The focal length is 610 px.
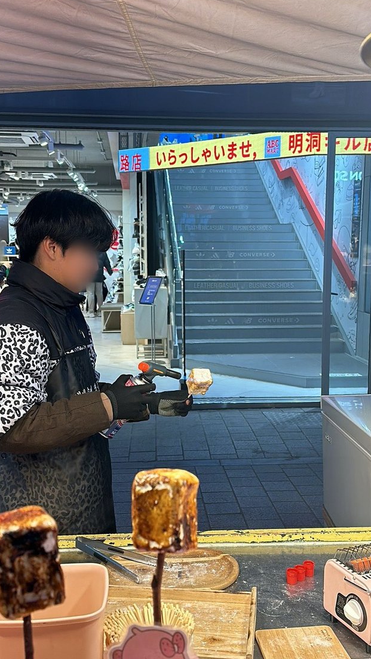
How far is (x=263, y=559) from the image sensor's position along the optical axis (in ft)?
4.80

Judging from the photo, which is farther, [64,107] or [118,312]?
[118,312]

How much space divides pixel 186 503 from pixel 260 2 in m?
1.62

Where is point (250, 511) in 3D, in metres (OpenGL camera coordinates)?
(0.43, -1.22, -4.02)

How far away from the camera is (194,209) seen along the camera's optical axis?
12.1m

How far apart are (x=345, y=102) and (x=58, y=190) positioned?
3702mm

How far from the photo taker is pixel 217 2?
5.94 feet

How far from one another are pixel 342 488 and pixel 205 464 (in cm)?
288

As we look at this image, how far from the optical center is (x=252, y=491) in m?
4.41

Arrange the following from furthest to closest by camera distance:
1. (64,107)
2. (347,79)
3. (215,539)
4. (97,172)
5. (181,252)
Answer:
(97,172)
(181,252)
(64,107)
(347,79)
(215,539)

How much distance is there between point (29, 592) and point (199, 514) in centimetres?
349

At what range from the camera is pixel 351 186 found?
18.7 ft

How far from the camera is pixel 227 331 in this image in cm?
960

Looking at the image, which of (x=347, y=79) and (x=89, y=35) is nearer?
(x=89, y=35)

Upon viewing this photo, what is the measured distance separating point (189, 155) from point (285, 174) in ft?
8.23

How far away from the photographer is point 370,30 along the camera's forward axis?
2.03 m

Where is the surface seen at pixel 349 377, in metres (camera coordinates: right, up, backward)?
(1.69, -0.49, -6.25)

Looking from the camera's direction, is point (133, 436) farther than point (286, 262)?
No

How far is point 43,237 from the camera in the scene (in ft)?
5.73

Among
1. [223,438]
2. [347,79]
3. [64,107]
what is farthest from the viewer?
[223,438]

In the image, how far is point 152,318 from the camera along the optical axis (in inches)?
385

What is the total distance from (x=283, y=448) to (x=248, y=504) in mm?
1282

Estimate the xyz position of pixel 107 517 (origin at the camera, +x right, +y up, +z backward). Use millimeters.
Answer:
(-242, -583, -1872)
